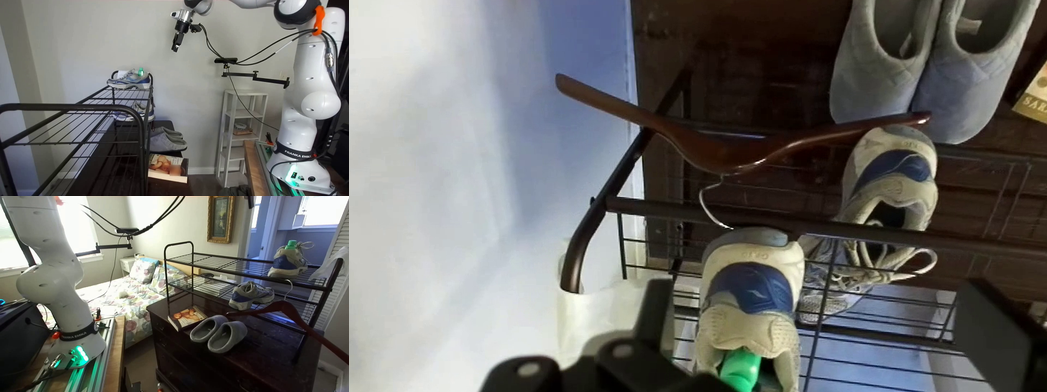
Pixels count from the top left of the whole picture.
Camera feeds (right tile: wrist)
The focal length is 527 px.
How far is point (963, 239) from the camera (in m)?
0.418
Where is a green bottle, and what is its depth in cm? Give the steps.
Position in the image: (740, 372)
Edges: (722, 362), (758, 379)
Apparent span = sqrt((758 - 722)^2 + (379 - 362)^2) = 40 px
Real span: about 2.9 cm
Depth = focal length * real span / apparent span = 527 * 2.9 / 40 = 38.2 cm
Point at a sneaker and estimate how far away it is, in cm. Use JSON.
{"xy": [751, 308], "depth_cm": 37.6}
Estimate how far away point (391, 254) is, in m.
0.634
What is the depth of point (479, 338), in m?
0.861
